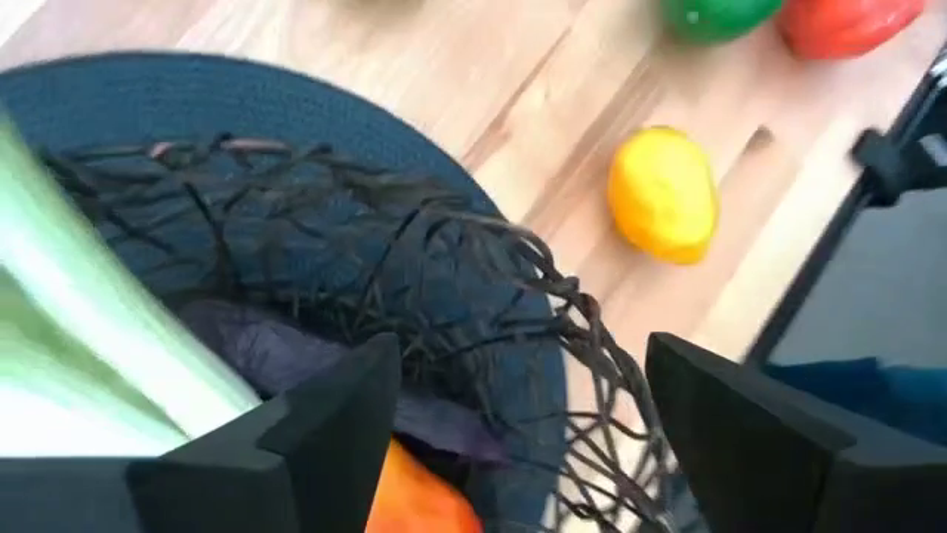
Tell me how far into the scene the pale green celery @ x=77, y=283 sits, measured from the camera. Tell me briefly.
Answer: The pale green celery @ x=77, y=283 sits about 12.3 cm away.
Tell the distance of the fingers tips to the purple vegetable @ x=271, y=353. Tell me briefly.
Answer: Close to 13.3 cm.
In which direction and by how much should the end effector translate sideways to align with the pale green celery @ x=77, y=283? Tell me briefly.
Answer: It comes to 11.4 cm to the left.
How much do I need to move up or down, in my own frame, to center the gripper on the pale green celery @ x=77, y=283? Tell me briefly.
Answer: Around 1.0 cm up, I think.
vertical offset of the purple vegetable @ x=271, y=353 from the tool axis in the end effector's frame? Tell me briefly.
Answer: It's 4.5 cm down in the gripper's frame.
